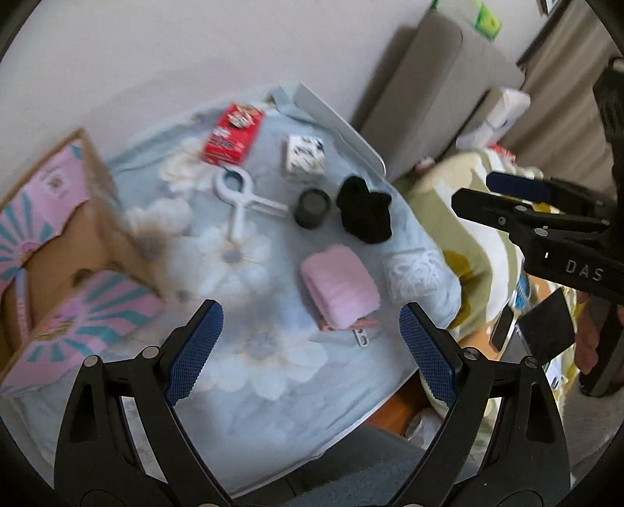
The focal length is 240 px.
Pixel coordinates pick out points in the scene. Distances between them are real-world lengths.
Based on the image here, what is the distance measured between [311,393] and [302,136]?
317 millimetres

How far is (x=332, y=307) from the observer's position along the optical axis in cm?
21.9

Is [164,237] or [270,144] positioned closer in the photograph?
[164,237]

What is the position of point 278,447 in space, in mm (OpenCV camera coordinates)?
(-33, 198, 178)

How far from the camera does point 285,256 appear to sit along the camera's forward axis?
25.6 cm

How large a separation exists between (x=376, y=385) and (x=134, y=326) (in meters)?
0.257

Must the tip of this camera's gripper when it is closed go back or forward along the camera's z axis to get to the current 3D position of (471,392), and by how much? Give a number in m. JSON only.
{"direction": "back", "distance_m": 0.078}

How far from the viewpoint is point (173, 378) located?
0.064m

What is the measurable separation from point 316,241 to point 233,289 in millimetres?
106

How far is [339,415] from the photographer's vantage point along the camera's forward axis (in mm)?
205

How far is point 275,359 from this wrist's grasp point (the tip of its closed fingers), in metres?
0.116

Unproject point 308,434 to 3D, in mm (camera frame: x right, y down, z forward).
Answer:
(-3, 188, 190)

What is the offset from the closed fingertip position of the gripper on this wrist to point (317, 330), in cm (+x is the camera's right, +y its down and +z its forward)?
(0.6, 4.7, 10.5)

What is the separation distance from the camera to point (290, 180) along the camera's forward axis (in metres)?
0.294

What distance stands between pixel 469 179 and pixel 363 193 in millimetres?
408

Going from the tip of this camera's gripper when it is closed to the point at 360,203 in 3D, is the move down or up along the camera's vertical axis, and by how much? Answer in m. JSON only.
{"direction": "up", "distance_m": 0.086}

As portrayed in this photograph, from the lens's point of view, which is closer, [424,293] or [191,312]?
[191,312]

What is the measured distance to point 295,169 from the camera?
29.1cm

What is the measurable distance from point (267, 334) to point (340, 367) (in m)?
0.082

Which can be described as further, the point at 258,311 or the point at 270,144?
the point at 270,144

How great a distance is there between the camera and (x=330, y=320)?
0.223 metres

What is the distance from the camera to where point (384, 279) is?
273mm

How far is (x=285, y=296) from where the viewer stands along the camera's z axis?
0.788 feet

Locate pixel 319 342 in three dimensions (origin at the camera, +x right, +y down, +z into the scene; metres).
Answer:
(0.008, 0.094, 0.231)

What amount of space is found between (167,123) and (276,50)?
7.48 inches
